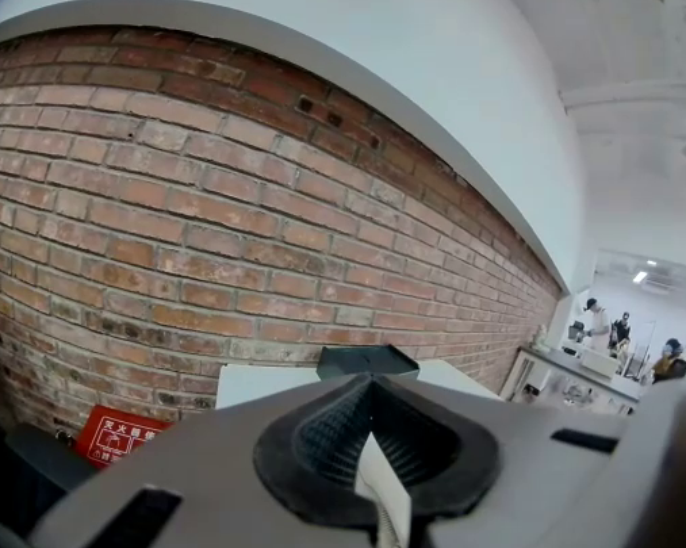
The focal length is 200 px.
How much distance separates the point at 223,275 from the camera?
0.42 metres

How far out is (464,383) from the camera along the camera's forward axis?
0.61 m

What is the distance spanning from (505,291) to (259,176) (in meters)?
1.25

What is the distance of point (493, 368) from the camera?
1.11 meters

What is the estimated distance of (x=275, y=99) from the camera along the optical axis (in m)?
0.37

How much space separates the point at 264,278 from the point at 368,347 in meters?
0.36

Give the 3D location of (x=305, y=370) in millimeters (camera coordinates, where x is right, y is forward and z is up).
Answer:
(-106, 523, -258)

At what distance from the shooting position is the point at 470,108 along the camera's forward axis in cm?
40.5

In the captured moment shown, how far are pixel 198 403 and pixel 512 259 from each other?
1459 millimetres

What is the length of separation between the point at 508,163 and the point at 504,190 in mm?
109

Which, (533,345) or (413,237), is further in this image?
(533,345)

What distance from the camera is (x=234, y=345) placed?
45.3cm

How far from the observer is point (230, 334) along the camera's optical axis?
1.457ft

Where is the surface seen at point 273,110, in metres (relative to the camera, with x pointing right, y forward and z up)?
(-0.163, 0.379, 0.360)

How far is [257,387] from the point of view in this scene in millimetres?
408

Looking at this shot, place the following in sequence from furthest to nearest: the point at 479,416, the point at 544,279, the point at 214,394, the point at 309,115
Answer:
the point at 544,279 > the point at 214,394 > the point at 309,115 > the point at 479,416

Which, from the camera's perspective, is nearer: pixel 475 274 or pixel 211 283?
pixel 211 283

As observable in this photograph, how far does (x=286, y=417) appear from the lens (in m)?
0.07

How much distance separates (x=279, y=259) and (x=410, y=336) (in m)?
0.51

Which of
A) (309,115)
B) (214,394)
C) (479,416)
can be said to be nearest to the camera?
(479,416)

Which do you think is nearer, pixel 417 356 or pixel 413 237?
pixel 413 237

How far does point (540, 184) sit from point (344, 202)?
0.97m

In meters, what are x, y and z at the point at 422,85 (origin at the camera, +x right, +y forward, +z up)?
(0.166, 0.342, 0.431)
